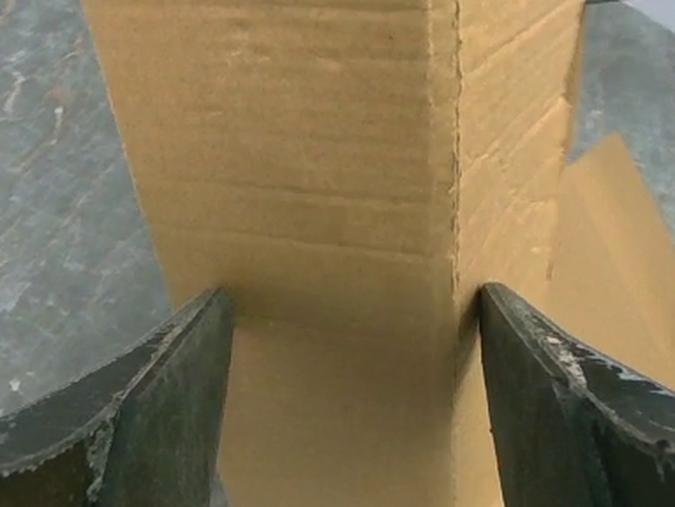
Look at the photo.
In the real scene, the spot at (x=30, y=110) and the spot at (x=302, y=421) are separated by 39.3 centimeters, point to point.
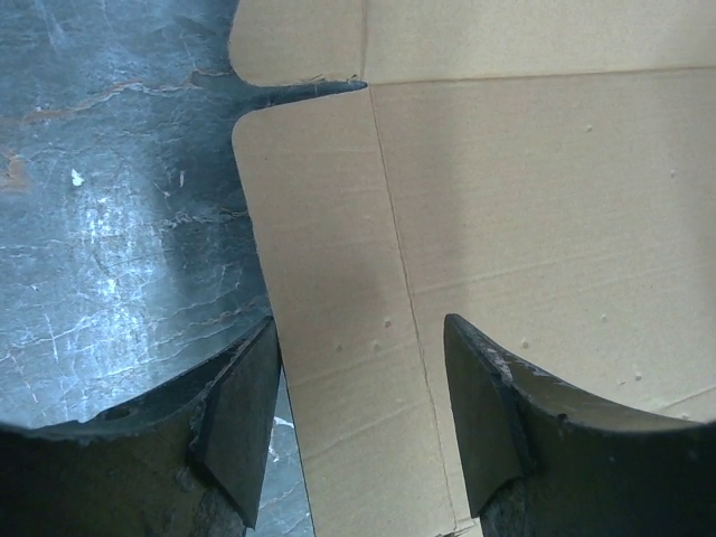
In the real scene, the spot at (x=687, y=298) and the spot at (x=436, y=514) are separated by 17.6 centimeters, point to point.
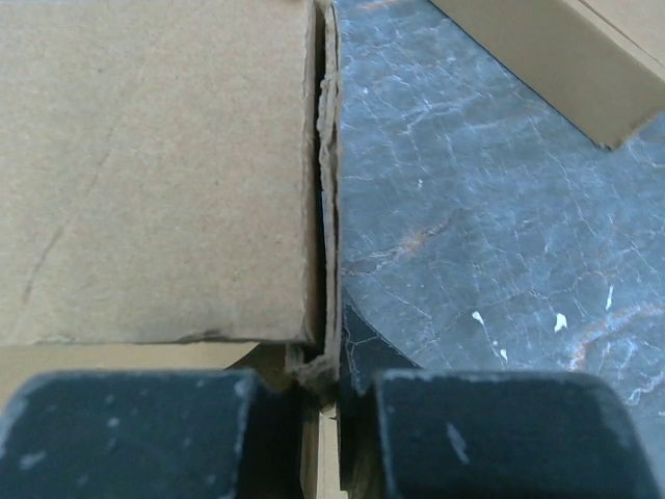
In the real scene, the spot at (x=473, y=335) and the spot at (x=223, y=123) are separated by 20.1 centimeters, point to point.
